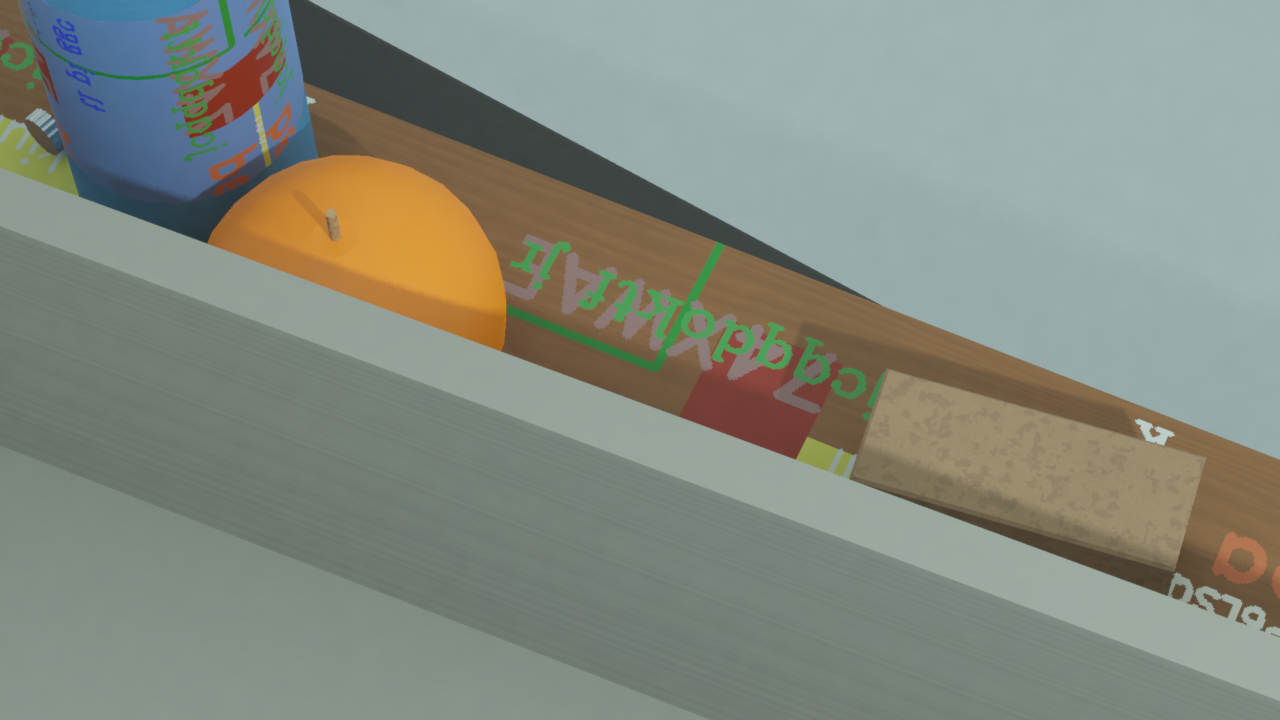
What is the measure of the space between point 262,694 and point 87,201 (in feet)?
0.442

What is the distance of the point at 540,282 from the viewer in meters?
0.837

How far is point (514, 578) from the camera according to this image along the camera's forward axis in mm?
753

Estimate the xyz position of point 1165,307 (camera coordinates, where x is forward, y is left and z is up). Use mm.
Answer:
(1833, -285, 28)

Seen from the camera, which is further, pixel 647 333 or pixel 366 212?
pixel 647 333

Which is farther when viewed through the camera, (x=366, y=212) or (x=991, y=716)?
(x=366, y=212)

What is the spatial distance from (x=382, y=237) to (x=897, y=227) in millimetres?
1114

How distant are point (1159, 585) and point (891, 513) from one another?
0.112 m

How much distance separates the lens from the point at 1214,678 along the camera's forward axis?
653 mm

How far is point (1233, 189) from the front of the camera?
73.57 inches

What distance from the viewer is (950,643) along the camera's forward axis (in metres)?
0.688

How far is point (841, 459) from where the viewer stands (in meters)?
0.811

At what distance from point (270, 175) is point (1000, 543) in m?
0.230

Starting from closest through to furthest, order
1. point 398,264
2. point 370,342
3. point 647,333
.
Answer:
1. point 370,342
2. point 398,264
3. point 647,333

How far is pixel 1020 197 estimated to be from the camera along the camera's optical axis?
1869mm

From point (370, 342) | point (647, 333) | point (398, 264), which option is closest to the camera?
point (370, 342)

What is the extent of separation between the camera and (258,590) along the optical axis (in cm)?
79.4

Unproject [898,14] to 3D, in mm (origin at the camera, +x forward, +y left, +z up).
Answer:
(1930, -147, 197)

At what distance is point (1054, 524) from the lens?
75.6 cm

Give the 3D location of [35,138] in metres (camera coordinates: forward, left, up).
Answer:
(0.858, 0.153, 0.056)

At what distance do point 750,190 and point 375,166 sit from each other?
3.608ft

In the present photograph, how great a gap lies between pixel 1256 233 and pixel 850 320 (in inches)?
41.96

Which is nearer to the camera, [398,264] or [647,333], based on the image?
[398,264]
